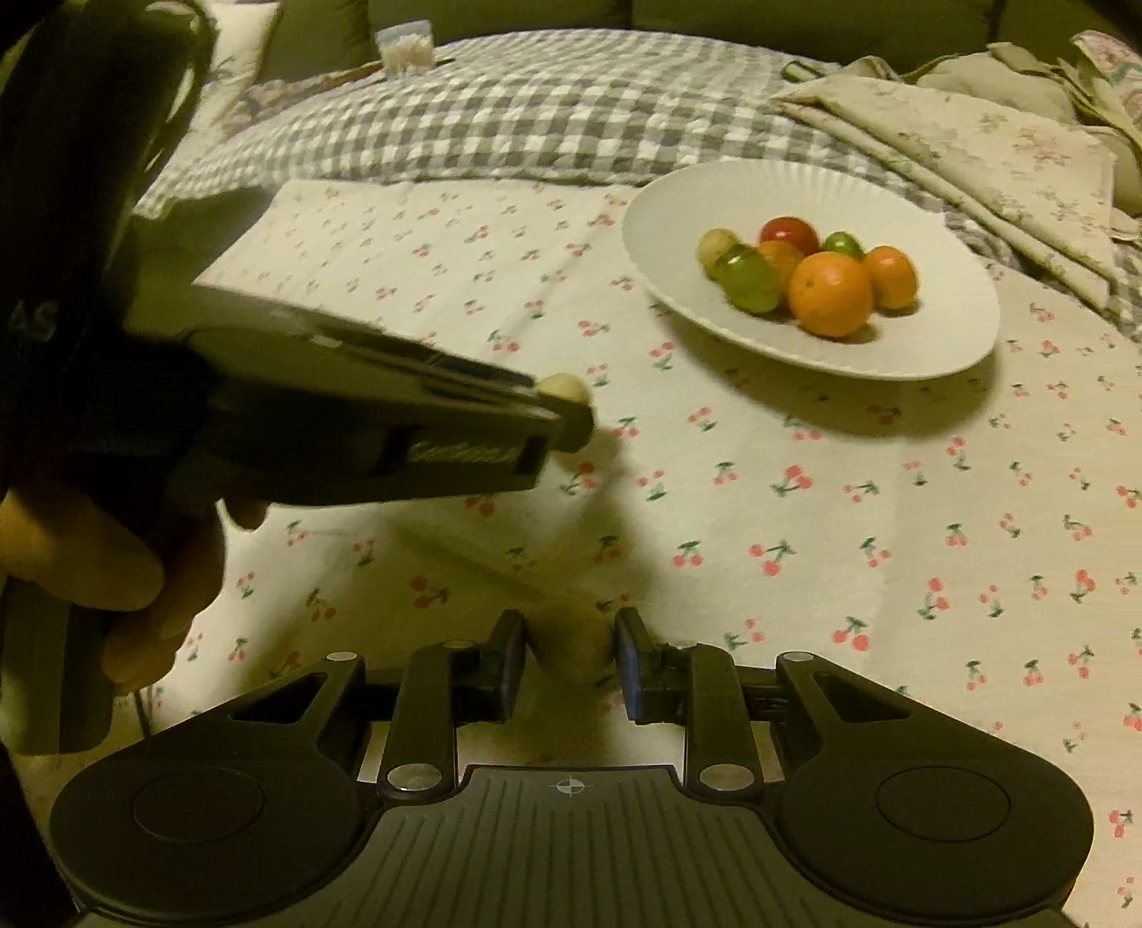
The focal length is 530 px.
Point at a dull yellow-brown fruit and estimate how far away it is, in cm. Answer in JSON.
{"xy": [569, 636], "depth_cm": 12.8}
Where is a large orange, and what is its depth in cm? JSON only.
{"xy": [830, 288], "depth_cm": 20.4}
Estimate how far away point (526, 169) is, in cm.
36.1
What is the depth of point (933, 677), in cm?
15.0
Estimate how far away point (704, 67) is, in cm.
41.0
